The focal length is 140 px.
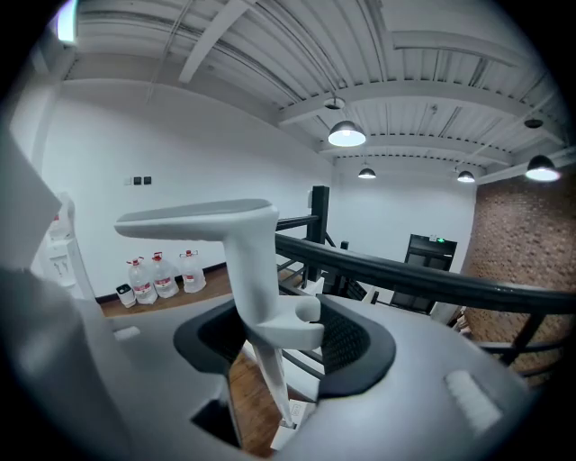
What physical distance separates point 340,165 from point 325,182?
137.8cm

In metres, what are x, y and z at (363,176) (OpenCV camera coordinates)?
(2.321, -1.501, 3.591)

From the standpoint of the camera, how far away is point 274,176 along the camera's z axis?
106.76 inches

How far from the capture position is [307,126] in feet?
9.640

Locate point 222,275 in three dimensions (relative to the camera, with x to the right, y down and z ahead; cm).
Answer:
(-97.3, 74.6, 195.2)

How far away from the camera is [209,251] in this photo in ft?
6.353

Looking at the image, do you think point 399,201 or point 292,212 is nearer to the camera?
point 292,212

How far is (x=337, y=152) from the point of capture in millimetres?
4473

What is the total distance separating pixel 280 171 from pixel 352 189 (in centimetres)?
357.2

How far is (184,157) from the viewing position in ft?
4.640

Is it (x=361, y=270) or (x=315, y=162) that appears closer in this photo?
(x=361, y=270)

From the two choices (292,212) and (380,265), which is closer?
(380,265)

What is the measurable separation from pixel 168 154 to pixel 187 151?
0.250m

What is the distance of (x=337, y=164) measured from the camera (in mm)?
5143

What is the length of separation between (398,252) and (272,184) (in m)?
5.175

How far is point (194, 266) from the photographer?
1.472 m

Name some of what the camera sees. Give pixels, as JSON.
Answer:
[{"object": "pan", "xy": [292, 435]}]

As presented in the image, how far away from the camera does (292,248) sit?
0.510m
